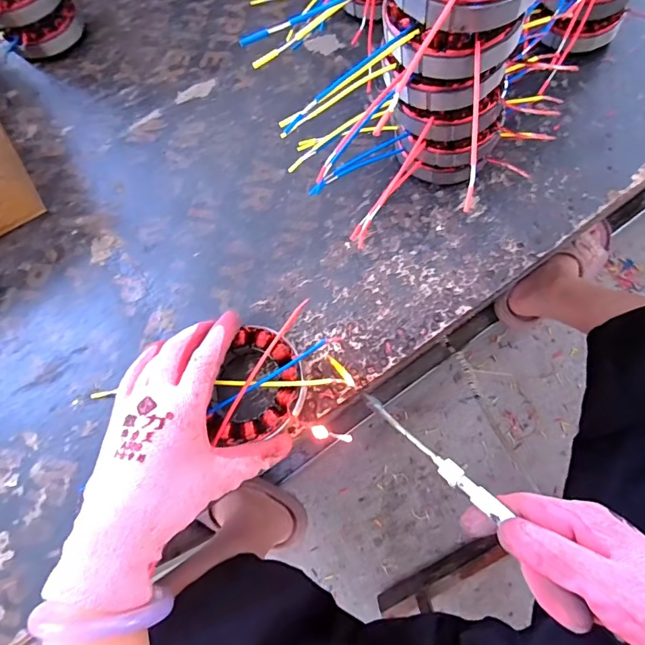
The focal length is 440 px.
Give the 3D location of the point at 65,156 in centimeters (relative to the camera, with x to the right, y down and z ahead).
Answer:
(-26.1, -17.2, 46.7)

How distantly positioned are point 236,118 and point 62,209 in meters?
0.19

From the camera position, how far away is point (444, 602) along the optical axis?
0.81 m

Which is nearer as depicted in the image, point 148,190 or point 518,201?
point 518,201

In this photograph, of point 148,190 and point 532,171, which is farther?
point 148,190

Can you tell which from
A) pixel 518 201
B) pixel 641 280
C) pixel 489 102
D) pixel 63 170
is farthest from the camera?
pixel 641 280

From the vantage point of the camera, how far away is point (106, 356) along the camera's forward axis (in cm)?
39.5

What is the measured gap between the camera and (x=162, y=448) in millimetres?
281

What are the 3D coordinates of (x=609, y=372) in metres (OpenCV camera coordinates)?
(0.371, 0.063, 0.548)

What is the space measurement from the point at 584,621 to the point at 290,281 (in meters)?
0.30

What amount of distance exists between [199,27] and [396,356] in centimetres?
43.8

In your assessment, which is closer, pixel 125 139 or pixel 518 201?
pixel 518 201

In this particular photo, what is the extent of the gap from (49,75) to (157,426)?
45.0 centimetres

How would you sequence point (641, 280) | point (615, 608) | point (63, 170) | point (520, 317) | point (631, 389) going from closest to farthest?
1. point (615, 608)
2. point (63, 170)
3. point (631, 389)
4. point (520, 317)
5. point (641, 280)

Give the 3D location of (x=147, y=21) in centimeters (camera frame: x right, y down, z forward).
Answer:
(-20.3, -35.4, 51.0)

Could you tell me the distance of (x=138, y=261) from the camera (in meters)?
0.42

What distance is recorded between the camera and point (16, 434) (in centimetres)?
39.1

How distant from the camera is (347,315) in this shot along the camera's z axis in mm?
372

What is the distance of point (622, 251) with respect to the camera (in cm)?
88.6

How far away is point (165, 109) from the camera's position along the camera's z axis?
466mm

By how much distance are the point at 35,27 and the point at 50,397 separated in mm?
394

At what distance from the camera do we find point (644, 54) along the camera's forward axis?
1.296 ft

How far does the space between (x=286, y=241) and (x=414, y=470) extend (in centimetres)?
60.4
